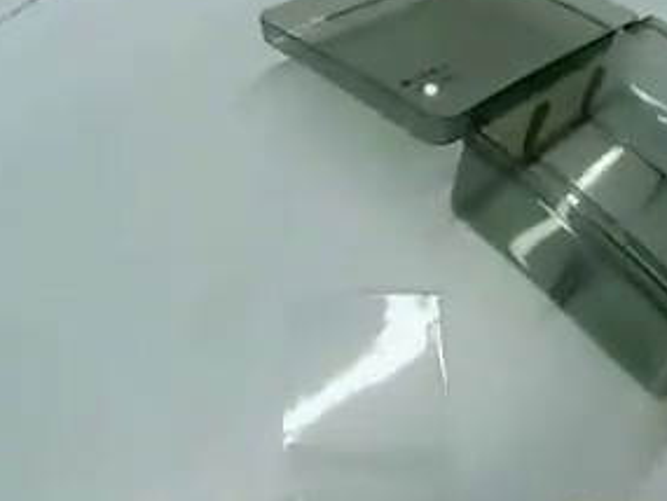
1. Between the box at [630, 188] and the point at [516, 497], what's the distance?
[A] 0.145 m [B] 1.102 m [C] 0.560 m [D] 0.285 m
[A]
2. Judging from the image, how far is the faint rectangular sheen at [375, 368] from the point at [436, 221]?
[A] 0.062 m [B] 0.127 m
[A]
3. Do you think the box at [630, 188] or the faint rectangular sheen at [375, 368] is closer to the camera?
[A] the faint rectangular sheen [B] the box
[A]
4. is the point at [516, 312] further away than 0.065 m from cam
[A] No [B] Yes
[B]
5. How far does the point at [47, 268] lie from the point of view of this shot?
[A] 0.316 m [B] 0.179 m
[B]
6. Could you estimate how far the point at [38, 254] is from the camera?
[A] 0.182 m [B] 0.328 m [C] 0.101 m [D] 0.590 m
[A]
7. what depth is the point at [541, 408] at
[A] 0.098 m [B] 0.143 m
[B]
